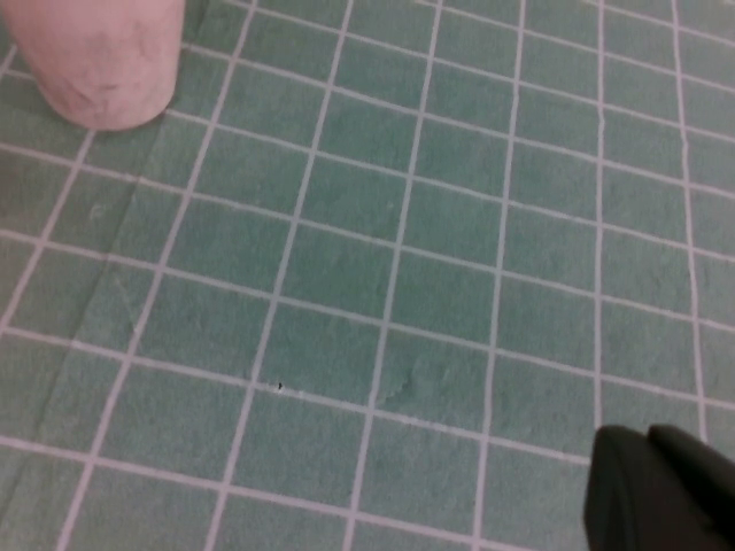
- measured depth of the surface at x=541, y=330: 32cm
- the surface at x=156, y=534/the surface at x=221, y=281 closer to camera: The surface at x=156, y=534
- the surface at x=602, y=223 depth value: 35cm
